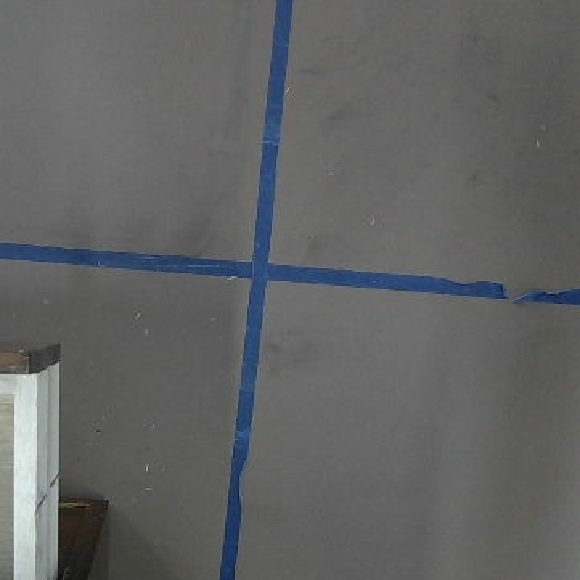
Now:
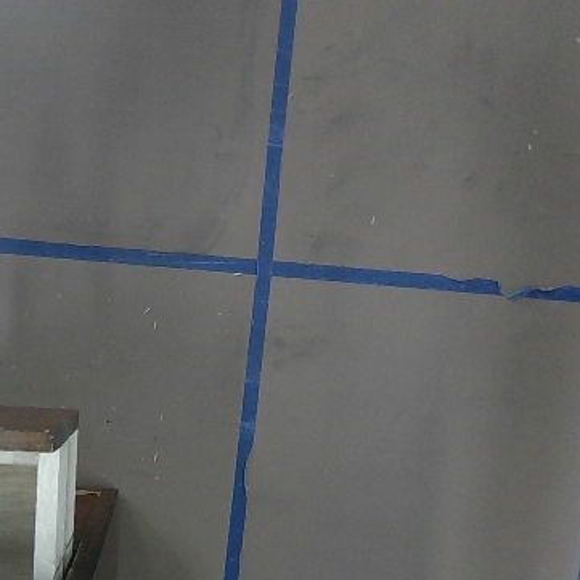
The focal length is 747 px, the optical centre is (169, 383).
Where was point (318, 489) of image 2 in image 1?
[316, 499]
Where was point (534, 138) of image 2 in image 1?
[542, 135]
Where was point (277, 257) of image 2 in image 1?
[272, 260]
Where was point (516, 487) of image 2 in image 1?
[519, 496]
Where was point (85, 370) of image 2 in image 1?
[74, 378]
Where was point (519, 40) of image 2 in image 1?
[528, 31]
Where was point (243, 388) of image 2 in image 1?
[237, 396]
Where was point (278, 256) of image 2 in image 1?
[274, 259]
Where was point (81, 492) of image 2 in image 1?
[70, 504]
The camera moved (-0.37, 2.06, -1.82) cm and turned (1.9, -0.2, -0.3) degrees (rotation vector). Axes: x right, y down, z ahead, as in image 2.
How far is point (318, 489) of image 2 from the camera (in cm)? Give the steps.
Same point in image 1: (316, 499)
Lens distortion: small
With the camera's turn undone = (316, 499) rotated by (-1.9, 0.2, 0.3) degrees = (319, 525)
Shift in y = 525 - 489 = 36 px
Pixels from centre = 525 - 383 = 142 px
Depth = (focal length * move down - pixels from centre * move ahead) / shift = (747 * 2.06 - 142 * (-1.82)) / 36 = (1538.82 - (-258.44)) / 36 = 1797.26 / 36 = 49.9 cm
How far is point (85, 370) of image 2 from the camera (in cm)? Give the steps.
Same point in image 1: (74, 378)
Lens distortion: small
With the camera's turn undone = (74, 378) rotated by (-1.9, 0.2, 0.3) degrees = (77, 402)
Shift in y = 402 - 370 = 32 px
Pixels from centre = 402 - 383 = 19 px
Depth = (focal length * move down - pixels from centre * move ahead) / shift = (747 * 2.06 - 19 * (-1.82)) / 32 = (1538.82 - (-34.58)) / 32 = 1573.4 / 32 = 49.2 cm
